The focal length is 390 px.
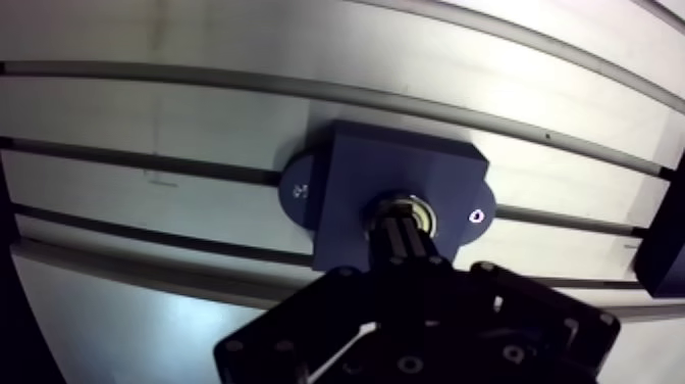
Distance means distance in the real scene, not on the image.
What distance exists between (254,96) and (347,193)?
0.07 meters

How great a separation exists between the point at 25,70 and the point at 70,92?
0.04 meters

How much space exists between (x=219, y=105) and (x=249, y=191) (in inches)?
1.94

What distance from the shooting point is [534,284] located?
0.386 feet

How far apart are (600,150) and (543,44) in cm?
8.2

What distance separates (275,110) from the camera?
187 mm

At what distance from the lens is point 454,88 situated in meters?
0.18

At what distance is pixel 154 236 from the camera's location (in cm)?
22.7

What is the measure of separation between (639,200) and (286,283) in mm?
253

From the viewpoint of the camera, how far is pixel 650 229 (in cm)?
22.5

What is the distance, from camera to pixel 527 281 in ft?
0.40

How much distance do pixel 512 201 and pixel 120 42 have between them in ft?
0.76

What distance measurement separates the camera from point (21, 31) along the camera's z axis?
159 mm

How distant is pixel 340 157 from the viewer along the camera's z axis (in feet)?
0.57

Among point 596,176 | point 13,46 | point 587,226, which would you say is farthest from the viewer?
point 587,226

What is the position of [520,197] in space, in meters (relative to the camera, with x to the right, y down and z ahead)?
(0.113, 0.001, 0.211)

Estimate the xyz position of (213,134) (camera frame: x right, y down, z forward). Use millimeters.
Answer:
(-58, -31, 192)

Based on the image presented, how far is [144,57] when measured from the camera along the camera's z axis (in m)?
0.17

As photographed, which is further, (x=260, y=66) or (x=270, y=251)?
(x=270, y=251)

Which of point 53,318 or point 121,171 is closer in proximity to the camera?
point 121,171

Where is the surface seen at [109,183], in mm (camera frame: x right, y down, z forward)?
(-129, -7, 205)

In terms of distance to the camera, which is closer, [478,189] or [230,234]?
[478,189]

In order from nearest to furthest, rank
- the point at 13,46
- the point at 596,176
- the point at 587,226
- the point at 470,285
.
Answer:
the point at 470,285
the point at 13,46
the point at 596,176
the point at 587,226
